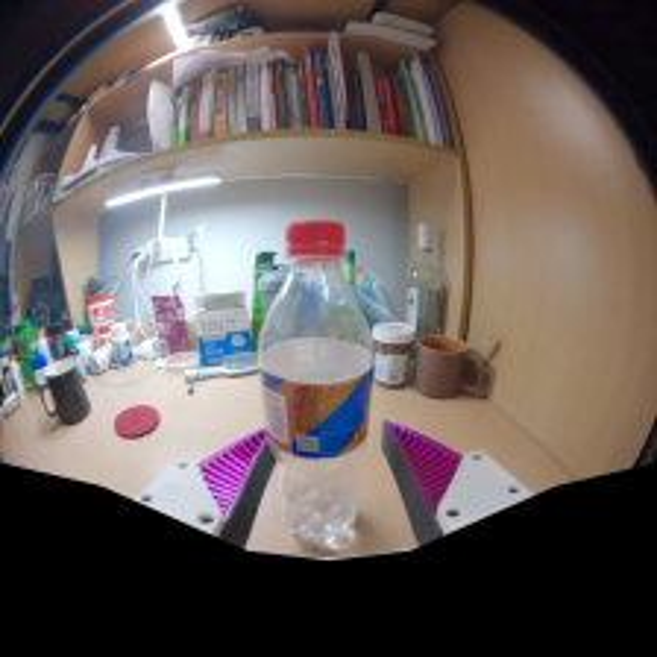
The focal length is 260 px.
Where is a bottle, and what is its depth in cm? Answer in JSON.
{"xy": [315, 376], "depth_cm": 12.0}
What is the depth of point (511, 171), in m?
0.273
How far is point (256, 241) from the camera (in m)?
0.737
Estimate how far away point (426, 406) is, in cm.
40.5
